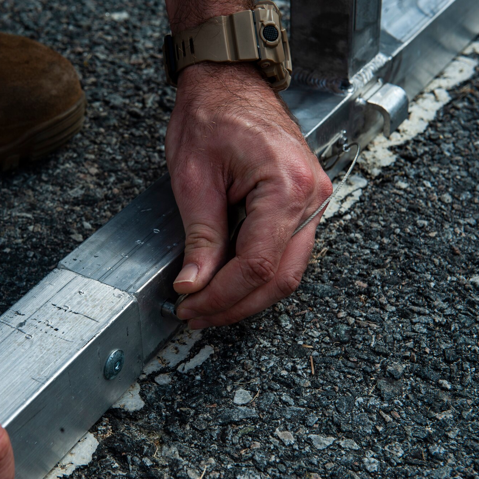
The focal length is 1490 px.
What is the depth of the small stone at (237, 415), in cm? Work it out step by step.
Edge pixels: (216, 420), (255, 411)
Real size: about 2.1 cm
Apparent size = sqrt((255 - 216)^2 + (420 - 411)^2) = 40 px
Depth = focal length * real size / apparent size = 1490 * 2.1 / 40 = 78.2 cm
